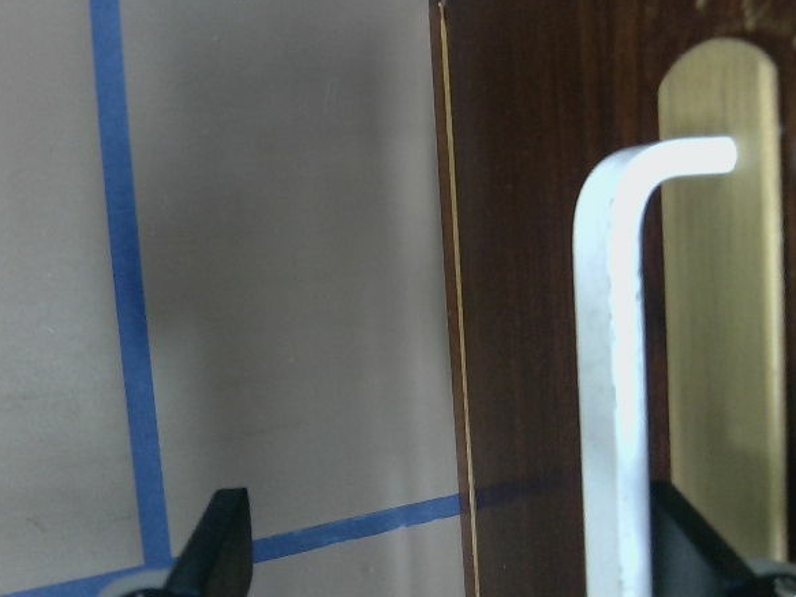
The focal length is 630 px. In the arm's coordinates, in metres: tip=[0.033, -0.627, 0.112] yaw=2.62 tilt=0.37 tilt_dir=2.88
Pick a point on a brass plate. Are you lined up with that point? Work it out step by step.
Brass plate: at (722, 282)
Spot straight below the gripper: (326, 404)
Gap right in the picture ≈ 0.046 m
Gap up in the picture ≈ 0.054 m
Picture right, in the arm's axes = (cos(yaw), sin(yaw)) = (cos(2.62), sin(2.62)) = (-0.867, 0.498)
Picture up, in the arm's axes = (-sin(yaw), cos(yaw)) = (-0.498, -0.867)
Move = gap right × picture right + gap up × picture up = 0.046 × (-0.867, 0.498) + 0.054 × (-0.498, -0.867) = (-0.067, -0.024) m
New position = tip + move = (0.033, -0.627) + (-0.067, -0.024) = (-0.034, -0.651) m
Distance to move = √((-0.067)² + (-0.024)²) = 0.071 m
Lined up (within 0.02 m)? 0.071 ≥ 0.02, so no
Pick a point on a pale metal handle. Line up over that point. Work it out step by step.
Pale metal handle: at (617, 379)
Spot straight below the gripper: (326, 404)
Gap right in the picture ≈ 0.020 m
Gap up in the picture ≈ 0.036 m
Picture right, in the arm's axes = (cos(yaw), sin(yaw)) = (cos(2.62), sin(2.62)) = (-0.867, 0.498)
Picture up, in the arm's axes = (-sin(yaw), cos(yaw)) = (-0.498, -0.867)
Move = gap right × picture right + gap up × picture up = 0.020 × (-0.867, 0.498) + 0.036 × (-0.498, -0.867) = (-0.035, -0.021) m
New position = tip + move = (0.033, -0.627) + (-0.035, -0.021) = (-0.002, -0.648) m
Distance to move = √((-0.035)² + (-0.021)²) = 0.041 m
Lined up already (within 0.02 m)? 0.041 ≥ 0.02, so no
